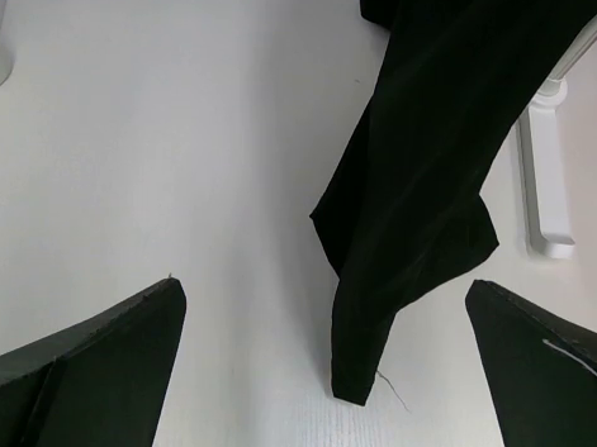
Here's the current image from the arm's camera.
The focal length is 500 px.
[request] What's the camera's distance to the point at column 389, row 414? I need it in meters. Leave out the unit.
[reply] 0.37
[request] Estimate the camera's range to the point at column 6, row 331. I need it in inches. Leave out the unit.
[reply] 14
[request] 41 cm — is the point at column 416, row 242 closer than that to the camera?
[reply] Yes.
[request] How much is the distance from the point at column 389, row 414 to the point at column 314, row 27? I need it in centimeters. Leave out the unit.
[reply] 37
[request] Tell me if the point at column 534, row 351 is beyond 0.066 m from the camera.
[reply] Yes.
